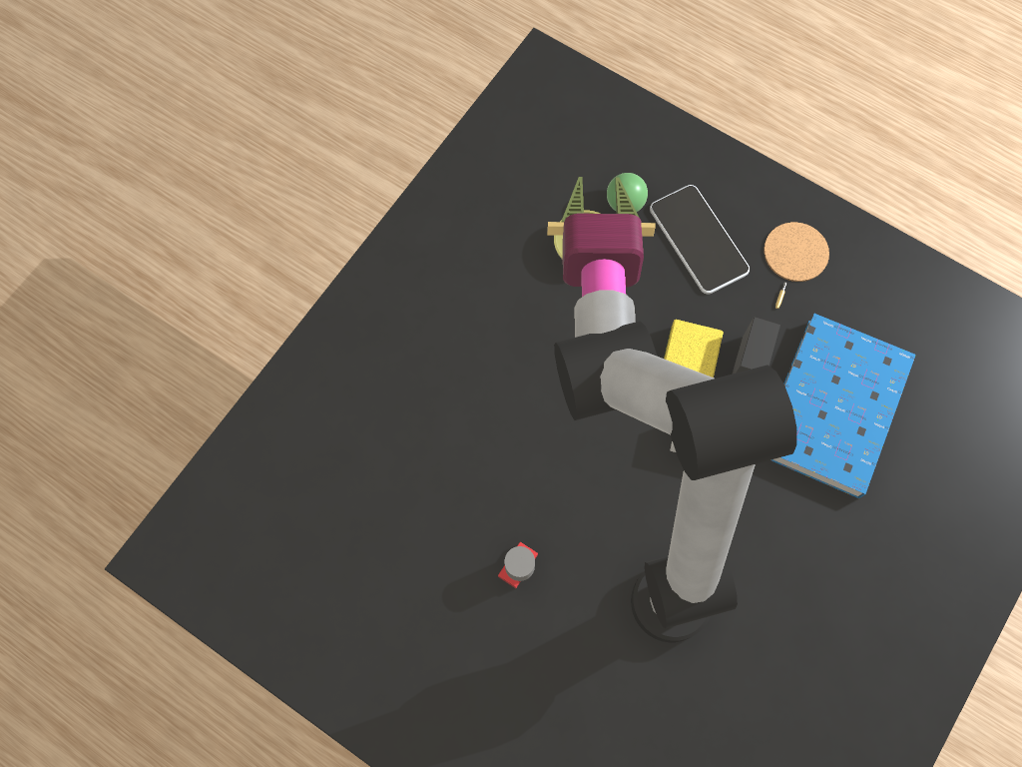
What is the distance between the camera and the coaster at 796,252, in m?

1.41 m.

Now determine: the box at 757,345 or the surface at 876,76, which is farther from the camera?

The surface at 876,76.

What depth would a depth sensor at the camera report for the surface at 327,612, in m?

1.26 m.

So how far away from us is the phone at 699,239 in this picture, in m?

1.41 m.

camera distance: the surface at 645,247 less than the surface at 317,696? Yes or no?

No.

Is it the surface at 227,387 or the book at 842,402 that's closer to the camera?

The book at 842,402.

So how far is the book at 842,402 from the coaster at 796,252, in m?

0.23 m.

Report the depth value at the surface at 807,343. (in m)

1.34 m.

